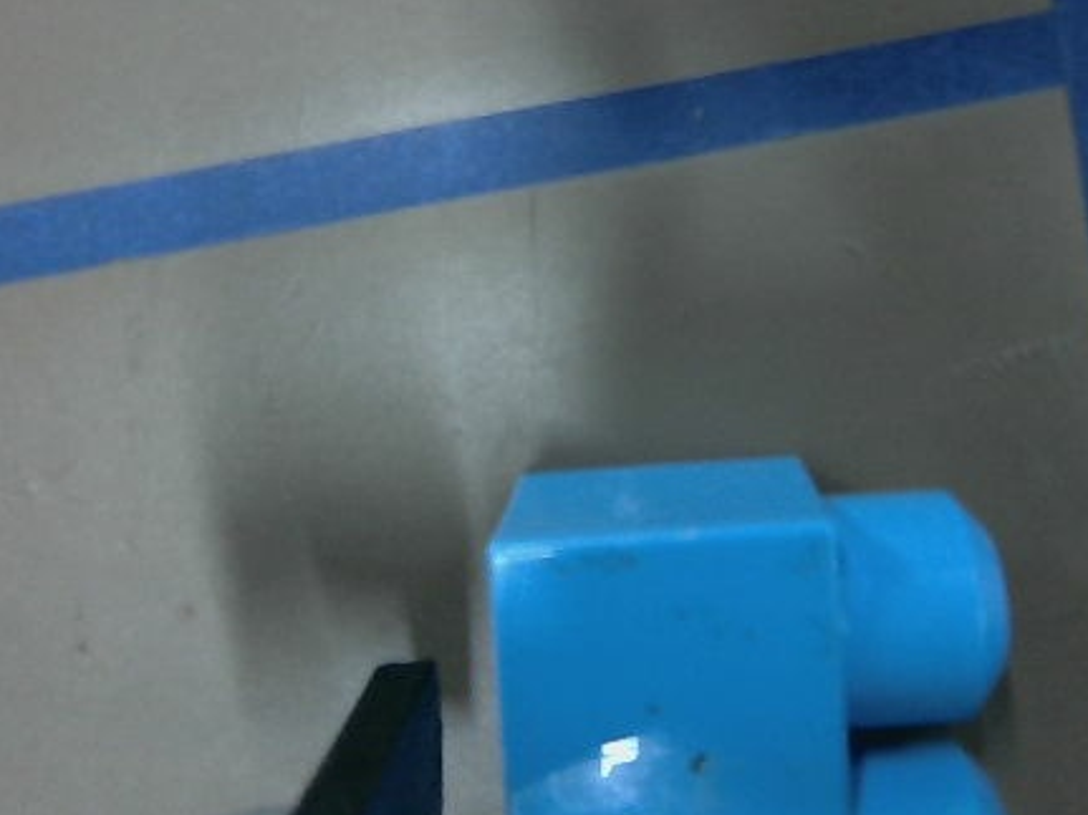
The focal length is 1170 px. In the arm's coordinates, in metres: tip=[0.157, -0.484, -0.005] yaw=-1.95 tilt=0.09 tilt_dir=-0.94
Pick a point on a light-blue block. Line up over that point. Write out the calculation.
Light-blue block: at (705, 662)
Spot straight below the gripper: (801, 681)
Gap right in the image ~ -0.014 m
Gap up in the image ~ 0.016 m
Image right, in the arm's axes = (cos(yaw), sin(yaw)) = (cos(-1.95), sin(-1.95)) = (-0.370, -0.929)
Image up, in the arm's axes = (-sin(yaw), cos(yaw)) = (0.929, -0.370)
Move = gap right * image right + gap up * image up = -0.014 * (-0.370, -0.929) + 0.016 * (0.929, -0.370) = (0.020, 0.007) m
New position = tip + move = (0.157, -0.484) + (0.020, 0.007) = (0.177, -0.477) m
Length of the move = sqrt(0.020**2 + 0.007**2) = 0.021 m
Lined up to begin with (within 0.02 m)? 0.021 >= 0.02, so no
